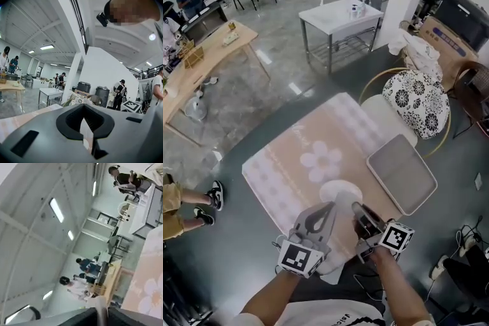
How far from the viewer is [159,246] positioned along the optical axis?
342 mm

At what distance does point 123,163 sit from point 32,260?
3.158 m

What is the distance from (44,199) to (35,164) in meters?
0.917

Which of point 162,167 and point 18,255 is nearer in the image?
point 162,167

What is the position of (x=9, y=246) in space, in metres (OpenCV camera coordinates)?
(-1.459, 0.005, 2.045)

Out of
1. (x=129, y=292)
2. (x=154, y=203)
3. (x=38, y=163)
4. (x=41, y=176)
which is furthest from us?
(x=41, y=176)

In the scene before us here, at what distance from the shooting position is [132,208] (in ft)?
12.633

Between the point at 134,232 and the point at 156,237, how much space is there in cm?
113.9

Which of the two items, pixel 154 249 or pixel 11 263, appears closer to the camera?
pixel 154 249

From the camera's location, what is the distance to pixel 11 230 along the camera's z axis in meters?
1.989

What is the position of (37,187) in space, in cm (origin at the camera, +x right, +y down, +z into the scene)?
(-96.4, -121.8, 220.9)

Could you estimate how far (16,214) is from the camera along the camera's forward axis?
1968 millimetres

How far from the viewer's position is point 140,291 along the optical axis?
1.142ft

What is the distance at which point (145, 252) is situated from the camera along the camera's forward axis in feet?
1.454

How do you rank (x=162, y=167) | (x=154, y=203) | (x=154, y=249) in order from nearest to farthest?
(x=154, y=249), (x=162, y=167), (x=154, y=203)

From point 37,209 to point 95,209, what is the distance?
109.87 inches

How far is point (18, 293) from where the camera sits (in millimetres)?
2829

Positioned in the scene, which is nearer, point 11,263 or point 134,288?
point 134,288

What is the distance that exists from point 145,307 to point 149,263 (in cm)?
17.4

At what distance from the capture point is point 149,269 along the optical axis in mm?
353

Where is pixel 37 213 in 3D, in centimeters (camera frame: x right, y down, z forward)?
(-107.8, -77.4, 261.0)

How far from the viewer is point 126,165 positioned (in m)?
1.329

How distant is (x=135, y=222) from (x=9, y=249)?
2.376 m
